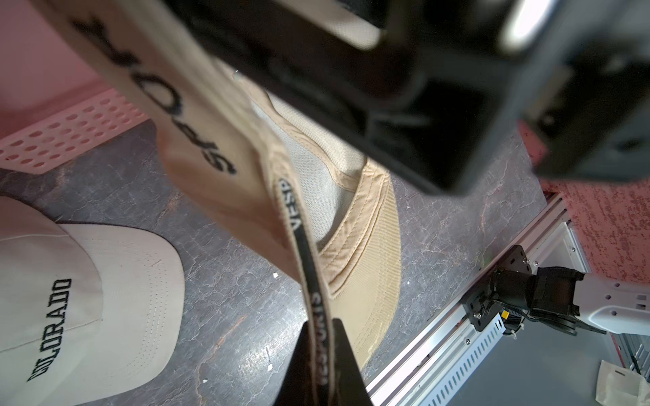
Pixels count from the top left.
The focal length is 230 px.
distance camera the white COLORADO cap at pixel [88, 281]
[cm]
23.5

From this vantage point, how far off is pixel [128, 160] in cm?
28.1

Could you estimate how far pixel [82, 254] is from the camera in cm?
24.3

Give me the range from the camera to pixel [155, 380]. [cm]
27.3

Is the separation between pixel [207, 302] and the camera under 20cm?
No

closest to cam between pixel [120, 302] and pixel [376, 355]?
pixel [120, 302]

How much distance separates the camera from pixel [403, 244] in cm?
41.0

Distance of the white COLORADO cap at pixel [88, 281] relative to pixel [128, 160] in cm?
13.3

